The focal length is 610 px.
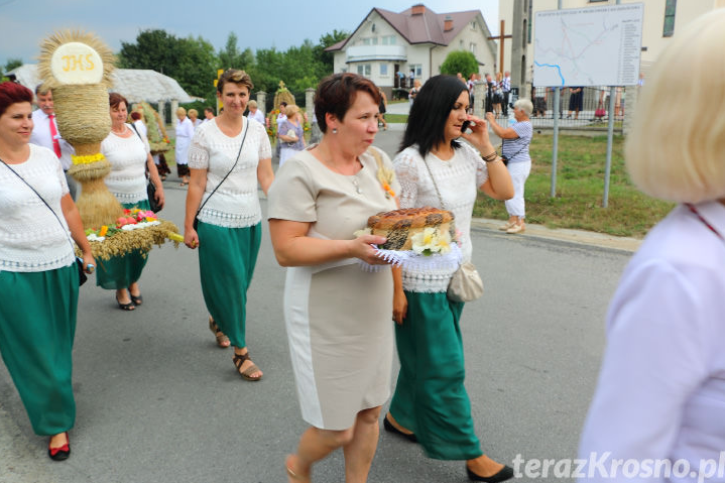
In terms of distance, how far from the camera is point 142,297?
626 centimetres

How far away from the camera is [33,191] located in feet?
11.3

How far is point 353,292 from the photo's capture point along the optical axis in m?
2.57

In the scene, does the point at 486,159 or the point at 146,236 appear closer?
the point at 486,159

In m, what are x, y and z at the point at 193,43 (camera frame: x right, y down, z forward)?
(-20.59, -24.02, 73.66)

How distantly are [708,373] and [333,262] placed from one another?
5.21 feet

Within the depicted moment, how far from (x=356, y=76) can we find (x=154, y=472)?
2341 mm

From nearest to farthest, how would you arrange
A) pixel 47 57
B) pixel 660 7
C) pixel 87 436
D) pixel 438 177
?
pixel 438 177 → pixel 87 436 → pixel 47 57 → pixel 660 7

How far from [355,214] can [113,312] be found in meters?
4.24

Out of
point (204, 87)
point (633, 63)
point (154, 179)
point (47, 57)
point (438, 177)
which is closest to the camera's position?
point (438, 177)

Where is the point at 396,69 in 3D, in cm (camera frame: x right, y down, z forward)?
(359, -1803, 6330)

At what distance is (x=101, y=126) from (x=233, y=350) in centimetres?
208

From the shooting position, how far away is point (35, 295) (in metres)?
3.49

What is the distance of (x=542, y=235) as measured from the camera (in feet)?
27.9

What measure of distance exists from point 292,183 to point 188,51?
7575cm

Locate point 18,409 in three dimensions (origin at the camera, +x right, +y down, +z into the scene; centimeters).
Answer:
(-231, 113, 408)

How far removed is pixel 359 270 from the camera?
257 cm

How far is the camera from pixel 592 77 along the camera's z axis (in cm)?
959

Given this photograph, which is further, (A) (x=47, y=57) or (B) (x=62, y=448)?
(A) (x=47, y=57)

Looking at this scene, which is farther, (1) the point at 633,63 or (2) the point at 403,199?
(1) the point at 633,63

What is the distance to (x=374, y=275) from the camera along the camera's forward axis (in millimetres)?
2634

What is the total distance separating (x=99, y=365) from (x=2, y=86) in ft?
7.53

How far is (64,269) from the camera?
3.61 metres
